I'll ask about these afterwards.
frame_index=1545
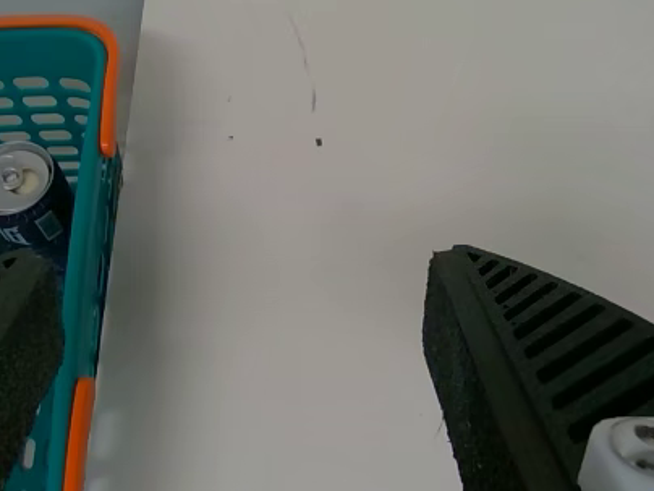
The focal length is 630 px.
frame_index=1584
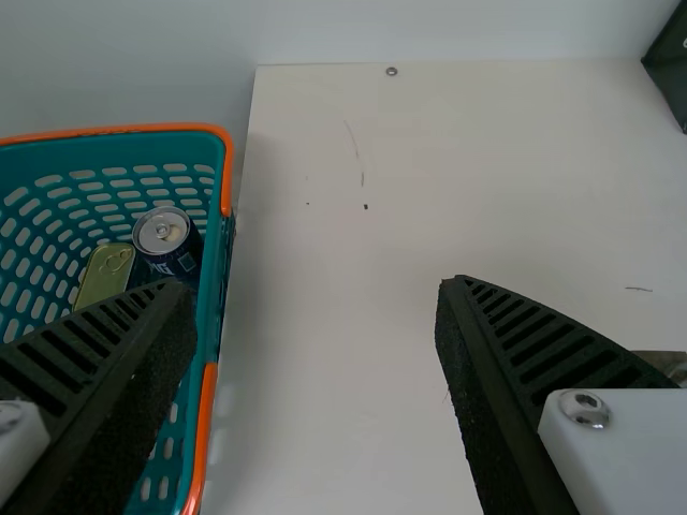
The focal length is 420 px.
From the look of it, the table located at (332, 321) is 14.2 in from the camera.
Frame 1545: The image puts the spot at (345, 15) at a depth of 18.4 in.
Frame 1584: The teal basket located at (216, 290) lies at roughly 12.8 in from the camera.
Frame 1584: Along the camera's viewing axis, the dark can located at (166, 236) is 15.4 in out.
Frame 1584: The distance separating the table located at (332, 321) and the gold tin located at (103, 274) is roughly 12.2 in.
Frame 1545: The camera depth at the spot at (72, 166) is 20.0 in.
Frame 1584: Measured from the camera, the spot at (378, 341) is 13.8 in away.
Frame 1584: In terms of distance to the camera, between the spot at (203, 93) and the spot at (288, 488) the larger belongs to the spot at (203, 93).
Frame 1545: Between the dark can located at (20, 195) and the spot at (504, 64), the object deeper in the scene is the spot at (504, 64).
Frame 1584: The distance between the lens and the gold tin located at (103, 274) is 19.5 in.
